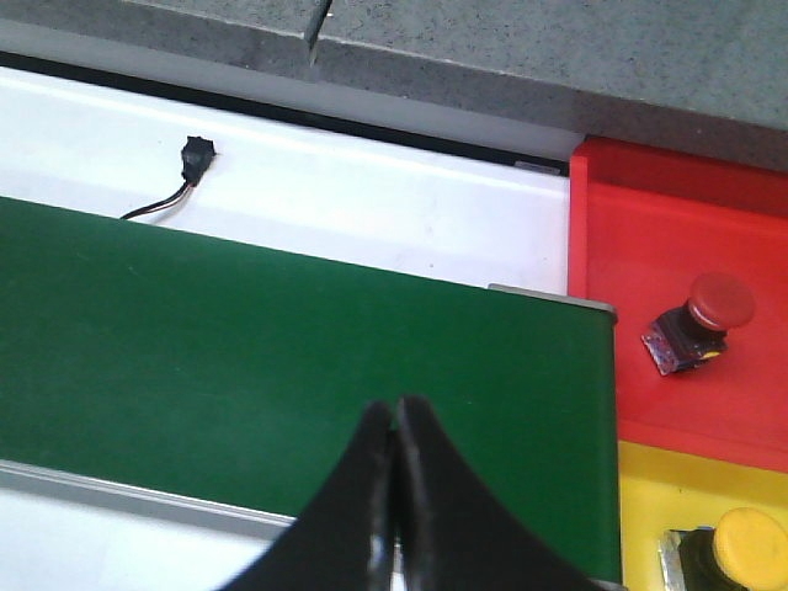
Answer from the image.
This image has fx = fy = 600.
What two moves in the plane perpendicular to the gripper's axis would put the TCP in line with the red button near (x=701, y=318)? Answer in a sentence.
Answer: Aligning the claw with the red button near (x=701, y=318) in the end effector's frame takes 18 centimetres to the right and 8 centimetres down.
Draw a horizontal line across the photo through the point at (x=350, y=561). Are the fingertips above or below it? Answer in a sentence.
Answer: In the photo, the fingertips are above the point at (x=350, y=561).
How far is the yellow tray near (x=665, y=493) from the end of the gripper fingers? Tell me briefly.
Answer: 32 centimetres from the fingertips.
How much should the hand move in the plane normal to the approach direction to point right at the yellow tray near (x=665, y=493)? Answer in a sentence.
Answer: Move 17 centimetres to the right and 18 centimetres down.
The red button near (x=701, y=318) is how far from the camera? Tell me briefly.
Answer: 37 centimetres from the camera.
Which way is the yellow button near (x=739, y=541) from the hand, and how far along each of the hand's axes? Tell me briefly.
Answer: 16 centimetres to the right, 15 centimetres down and 13 centimetres forward.
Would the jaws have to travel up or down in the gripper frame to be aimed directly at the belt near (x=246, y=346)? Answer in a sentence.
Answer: For pointing at the belt near (x=246, y=346), the required vertical shift in the end effector's frame is down.
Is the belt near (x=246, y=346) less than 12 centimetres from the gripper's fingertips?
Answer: no
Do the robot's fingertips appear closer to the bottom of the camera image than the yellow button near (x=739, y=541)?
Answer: No.
